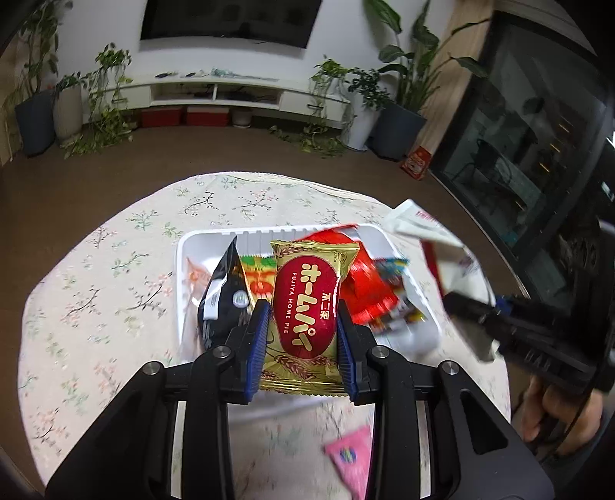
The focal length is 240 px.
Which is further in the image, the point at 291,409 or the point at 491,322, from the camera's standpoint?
the point at 291,409

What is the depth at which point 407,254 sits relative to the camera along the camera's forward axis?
0.364 meters

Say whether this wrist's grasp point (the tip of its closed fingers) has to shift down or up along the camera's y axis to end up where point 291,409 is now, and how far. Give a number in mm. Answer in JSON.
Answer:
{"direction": "down", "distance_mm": 111}

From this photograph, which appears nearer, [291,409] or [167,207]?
[291,409]

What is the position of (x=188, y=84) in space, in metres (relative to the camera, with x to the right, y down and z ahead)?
(-0.857, -1.245, 1.355)

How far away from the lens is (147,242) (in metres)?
0.253

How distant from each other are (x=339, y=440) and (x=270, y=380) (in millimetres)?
137

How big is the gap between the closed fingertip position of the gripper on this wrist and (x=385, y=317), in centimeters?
12.9

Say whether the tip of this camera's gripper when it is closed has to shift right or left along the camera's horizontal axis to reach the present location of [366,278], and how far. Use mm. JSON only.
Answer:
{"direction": "right", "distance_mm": 62}

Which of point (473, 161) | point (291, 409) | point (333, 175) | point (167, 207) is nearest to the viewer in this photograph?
point (291, 409)

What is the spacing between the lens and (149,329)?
18.8cm

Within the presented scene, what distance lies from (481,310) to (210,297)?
0.220m

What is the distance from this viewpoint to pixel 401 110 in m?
1.607

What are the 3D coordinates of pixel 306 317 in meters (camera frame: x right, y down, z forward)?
(0.003, 0.031, 0.100)

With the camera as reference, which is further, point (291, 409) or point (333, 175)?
point (333, 175)

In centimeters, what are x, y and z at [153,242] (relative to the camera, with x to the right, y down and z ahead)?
(-18.3, -0.5, 25.5)

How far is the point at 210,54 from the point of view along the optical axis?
4.207 feet

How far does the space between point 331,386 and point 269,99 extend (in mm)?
1933

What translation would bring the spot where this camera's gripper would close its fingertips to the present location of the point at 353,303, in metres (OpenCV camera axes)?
(0.049, 0.017, 0.079)

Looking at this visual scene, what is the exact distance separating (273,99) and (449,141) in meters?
1.916

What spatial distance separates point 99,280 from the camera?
0.198 meters

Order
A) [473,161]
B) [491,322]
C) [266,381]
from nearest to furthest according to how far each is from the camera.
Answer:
[266,381]
[491,322]
[473,161]

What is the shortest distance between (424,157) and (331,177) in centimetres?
106.7

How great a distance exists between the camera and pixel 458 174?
2235 millimetres

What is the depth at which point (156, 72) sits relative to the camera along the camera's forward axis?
4.008ft

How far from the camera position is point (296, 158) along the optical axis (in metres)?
1.532

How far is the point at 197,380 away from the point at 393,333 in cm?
21.9
